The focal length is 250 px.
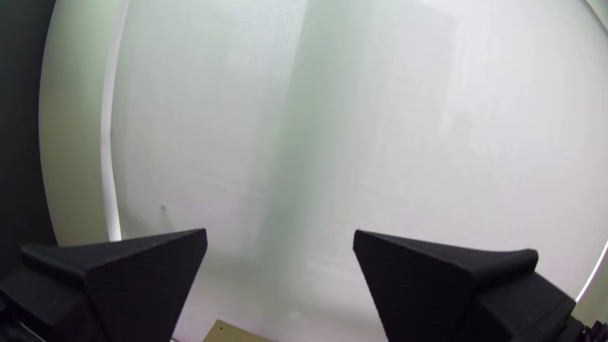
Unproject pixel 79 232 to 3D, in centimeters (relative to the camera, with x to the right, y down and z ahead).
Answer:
(-85.0, 23.7, 63.6)

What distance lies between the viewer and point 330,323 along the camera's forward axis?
0.550 m

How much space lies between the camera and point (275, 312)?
1.857 ft

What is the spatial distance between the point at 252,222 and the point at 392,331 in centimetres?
45.9

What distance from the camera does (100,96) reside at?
1.567ft

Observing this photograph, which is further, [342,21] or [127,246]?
[342,21]

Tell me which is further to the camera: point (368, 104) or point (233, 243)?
point (233, 243)

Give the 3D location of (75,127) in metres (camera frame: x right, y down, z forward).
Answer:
(-0.702, -0.140, 0.519)

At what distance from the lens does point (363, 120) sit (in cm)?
42.5

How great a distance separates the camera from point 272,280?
539mm

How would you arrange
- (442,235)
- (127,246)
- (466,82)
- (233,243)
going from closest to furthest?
(127,246) → (466,82) → (442,235) → (233,243)

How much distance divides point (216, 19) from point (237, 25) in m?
0.053

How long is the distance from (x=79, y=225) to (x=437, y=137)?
113.0 cm

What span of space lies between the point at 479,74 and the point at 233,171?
53.2cm

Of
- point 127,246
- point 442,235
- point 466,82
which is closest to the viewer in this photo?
point 127,246

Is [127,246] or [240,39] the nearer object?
[127,246]

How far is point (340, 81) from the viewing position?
413 mm

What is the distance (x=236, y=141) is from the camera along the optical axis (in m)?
0.468

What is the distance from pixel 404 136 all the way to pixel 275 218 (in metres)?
0.297

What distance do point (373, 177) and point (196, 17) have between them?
0.481m

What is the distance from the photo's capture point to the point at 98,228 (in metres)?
0.597

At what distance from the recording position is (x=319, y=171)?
0.460m

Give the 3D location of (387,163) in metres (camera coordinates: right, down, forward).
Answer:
(0.153, -0.015, 0.438)
